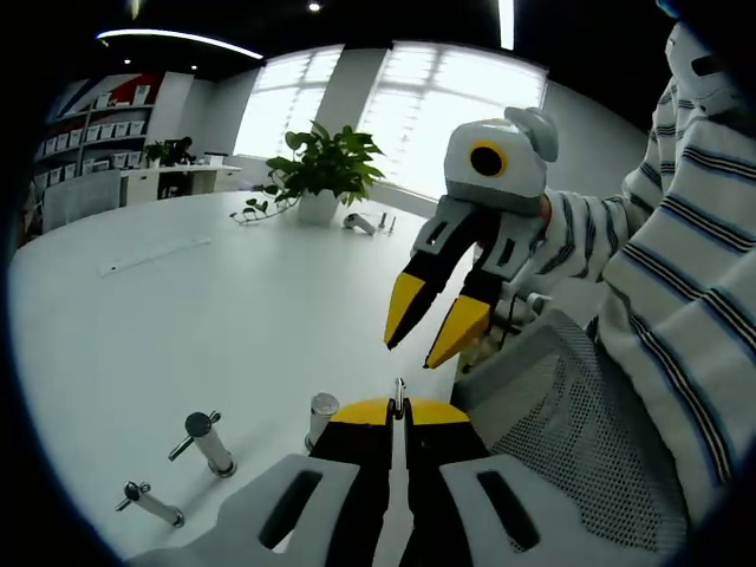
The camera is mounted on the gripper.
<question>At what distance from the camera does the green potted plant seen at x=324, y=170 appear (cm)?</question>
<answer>71.3cm</answer>
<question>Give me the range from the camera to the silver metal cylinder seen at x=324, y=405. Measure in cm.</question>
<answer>15.4cm</answer>
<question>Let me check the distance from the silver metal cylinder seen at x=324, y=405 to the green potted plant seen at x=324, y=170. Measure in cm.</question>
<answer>74.1cm</answer>
